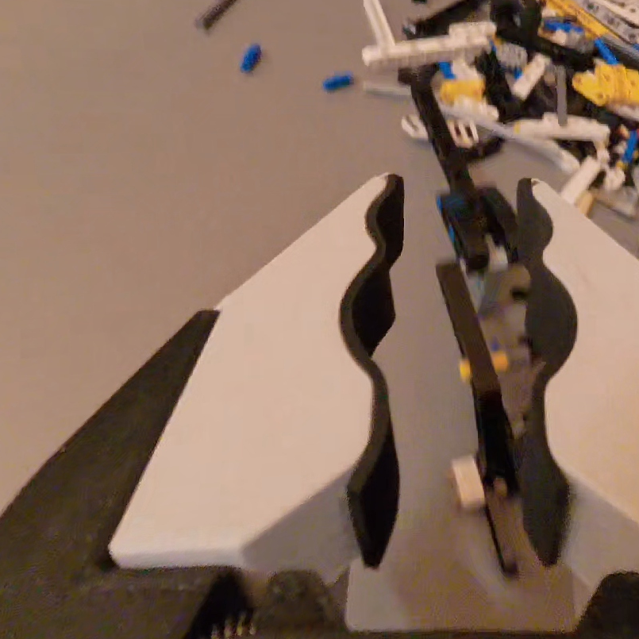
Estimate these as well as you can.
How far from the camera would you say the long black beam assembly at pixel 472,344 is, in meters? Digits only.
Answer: 0.209
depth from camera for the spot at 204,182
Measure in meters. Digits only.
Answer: 0.275
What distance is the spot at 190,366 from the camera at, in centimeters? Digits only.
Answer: 9.2
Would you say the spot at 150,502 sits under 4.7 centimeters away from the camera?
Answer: No
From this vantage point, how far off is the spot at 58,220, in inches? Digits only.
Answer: 10.3
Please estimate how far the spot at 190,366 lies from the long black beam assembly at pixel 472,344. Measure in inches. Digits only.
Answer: 5.3
